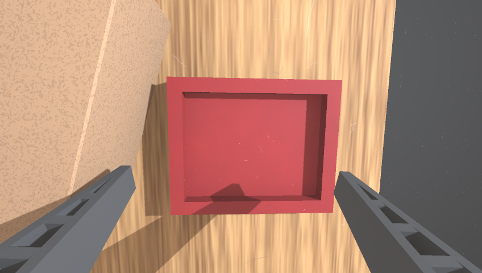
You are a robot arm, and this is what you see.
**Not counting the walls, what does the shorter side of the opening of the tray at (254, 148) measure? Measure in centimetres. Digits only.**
6.3

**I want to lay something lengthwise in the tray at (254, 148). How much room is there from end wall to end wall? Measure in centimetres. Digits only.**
8.1

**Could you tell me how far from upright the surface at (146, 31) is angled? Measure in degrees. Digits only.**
0

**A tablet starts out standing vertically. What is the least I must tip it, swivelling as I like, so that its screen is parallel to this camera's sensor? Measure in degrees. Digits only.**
82

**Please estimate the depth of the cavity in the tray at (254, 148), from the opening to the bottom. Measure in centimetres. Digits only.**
0.8

